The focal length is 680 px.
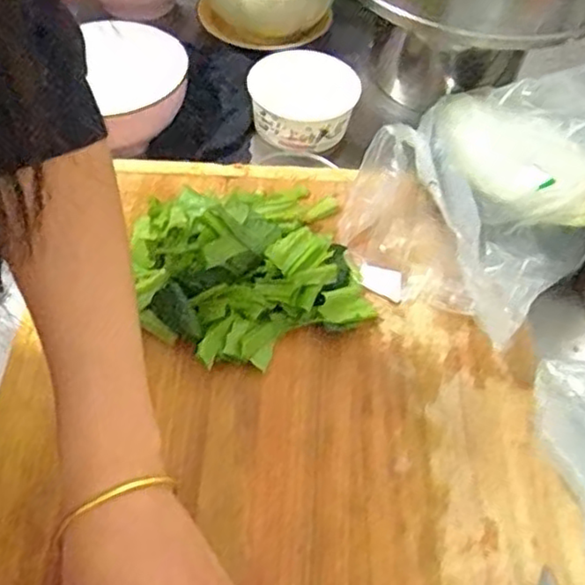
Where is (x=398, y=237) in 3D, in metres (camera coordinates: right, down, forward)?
(0.087, -0.046, 0.556)

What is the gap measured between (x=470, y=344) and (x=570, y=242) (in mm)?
119

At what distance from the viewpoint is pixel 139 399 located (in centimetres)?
34.1

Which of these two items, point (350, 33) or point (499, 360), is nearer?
point (499, 360)

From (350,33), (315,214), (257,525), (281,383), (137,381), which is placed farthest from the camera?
(350,33)

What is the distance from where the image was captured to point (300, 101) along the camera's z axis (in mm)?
609

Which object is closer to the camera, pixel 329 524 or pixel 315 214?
pixel 329 524

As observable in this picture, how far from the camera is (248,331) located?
48.8 centimetres

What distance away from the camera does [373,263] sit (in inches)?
21.34

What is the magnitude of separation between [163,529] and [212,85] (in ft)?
1.538

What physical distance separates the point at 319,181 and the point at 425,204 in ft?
0.307

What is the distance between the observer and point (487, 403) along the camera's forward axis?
48.3 centimetres

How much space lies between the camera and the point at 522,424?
473mm

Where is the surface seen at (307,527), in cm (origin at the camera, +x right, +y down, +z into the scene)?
(0.8, 14.1, 42.5)

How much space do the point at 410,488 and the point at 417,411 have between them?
5.1 cm

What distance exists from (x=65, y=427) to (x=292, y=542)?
0.533 ft

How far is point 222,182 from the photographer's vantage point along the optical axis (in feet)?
1.895

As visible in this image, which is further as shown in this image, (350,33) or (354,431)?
(350,33)

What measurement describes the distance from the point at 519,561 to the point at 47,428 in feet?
0.992

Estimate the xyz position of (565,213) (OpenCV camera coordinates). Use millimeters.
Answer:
(201, -59, 503)

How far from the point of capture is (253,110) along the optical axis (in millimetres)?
629

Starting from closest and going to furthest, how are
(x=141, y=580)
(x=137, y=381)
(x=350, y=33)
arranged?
1. (x=141, y=580)
2. (x=137, y=381)
3. (x=350, y=33)

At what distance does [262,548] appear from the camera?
416 millimetres
